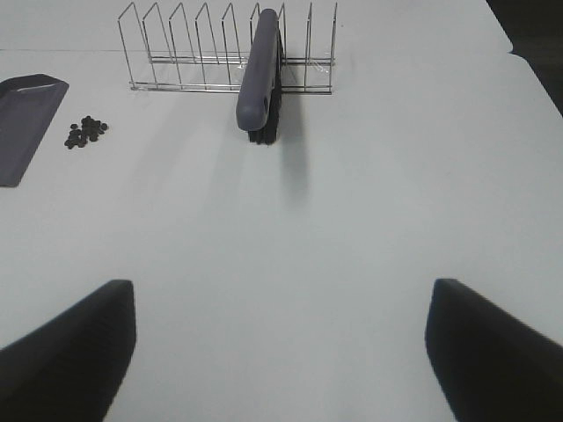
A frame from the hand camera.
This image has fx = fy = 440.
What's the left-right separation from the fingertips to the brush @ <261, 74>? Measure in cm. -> Left by 1.3 cm.
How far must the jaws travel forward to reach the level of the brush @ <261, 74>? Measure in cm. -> Around 36.4 cm.
